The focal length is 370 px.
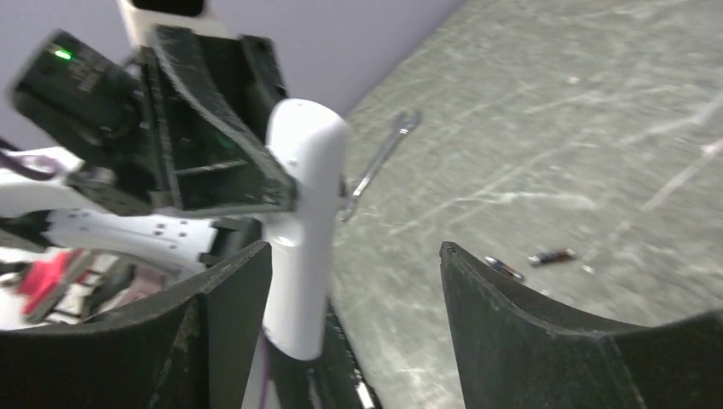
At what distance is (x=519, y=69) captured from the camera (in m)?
0.538

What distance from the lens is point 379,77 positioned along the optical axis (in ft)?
2.507

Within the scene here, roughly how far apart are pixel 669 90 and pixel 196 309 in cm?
50.4

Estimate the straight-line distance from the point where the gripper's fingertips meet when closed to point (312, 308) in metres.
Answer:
0.060

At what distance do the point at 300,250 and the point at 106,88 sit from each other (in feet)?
0.608

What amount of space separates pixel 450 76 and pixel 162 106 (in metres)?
0.517

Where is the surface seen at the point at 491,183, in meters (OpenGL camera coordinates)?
(0.156, 0.024, -0.466)

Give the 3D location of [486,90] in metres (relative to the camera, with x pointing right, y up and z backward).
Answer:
(0.177, 0.168, -0.553)

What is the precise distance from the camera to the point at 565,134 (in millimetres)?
443

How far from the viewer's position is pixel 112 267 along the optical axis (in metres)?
0.851

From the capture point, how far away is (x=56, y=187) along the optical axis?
331 mm

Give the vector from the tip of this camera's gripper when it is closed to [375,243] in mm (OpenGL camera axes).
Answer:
(16, -39, -375)

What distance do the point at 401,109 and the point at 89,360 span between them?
24.83 inches

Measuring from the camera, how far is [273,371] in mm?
501

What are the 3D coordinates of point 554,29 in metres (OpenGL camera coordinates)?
(0.274, 0.255, -0.538)

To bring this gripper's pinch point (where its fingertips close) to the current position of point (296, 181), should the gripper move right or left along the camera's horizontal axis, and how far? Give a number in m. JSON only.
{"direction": "left", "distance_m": 0.026}

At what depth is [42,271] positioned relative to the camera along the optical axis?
1131 millimetres

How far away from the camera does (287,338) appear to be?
197 mm

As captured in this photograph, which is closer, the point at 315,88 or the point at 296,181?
the point at 296,181

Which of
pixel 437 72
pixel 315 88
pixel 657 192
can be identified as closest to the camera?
pixel 657 192

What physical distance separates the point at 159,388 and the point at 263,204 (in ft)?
0.354

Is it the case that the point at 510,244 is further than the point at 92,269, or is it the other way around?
the point at 92,269

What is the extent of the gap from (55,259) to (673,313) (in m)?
1.541

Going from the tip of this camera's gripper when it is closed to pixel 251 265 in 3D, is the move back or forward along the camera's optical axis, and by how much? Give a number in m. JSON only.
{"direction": "back", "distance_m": 0.026}

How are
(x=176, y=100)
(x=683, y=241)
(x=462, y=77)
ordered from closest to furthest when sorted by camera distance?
(x=176, y=100) < (x=683, y=241) < (x=462, y=77)

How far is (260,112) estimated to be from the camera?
0.213 m

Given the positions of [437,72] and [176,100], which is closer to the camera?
[176,100]
